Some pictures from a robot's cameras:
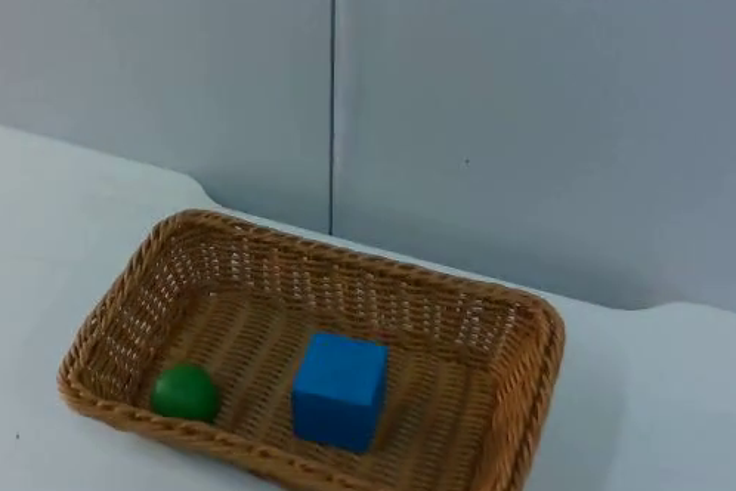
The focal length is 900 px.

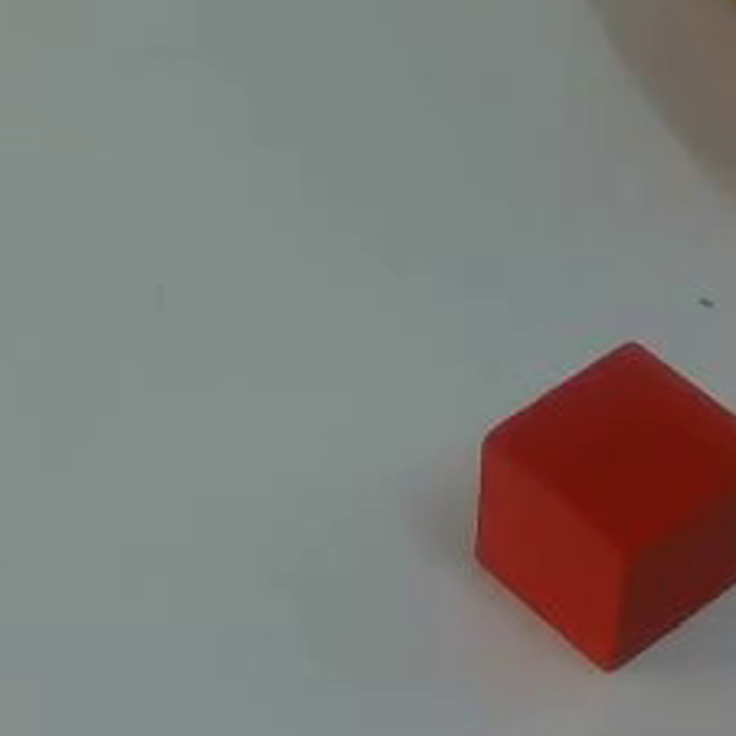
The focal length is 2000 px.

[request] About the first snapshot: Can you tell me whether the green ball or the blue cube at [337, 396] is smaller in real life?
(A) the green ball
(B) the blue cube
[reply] (A)
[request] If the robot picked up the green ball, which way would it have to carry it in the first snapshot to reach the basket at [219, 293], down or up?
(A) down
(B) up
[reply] (B)
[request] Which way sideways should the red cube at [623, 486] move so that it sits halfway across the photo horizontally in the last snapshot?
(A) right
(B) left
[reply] (B)
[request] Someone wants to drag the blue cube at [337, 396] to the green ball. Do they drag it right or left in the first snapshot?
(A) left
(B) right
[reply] (A)
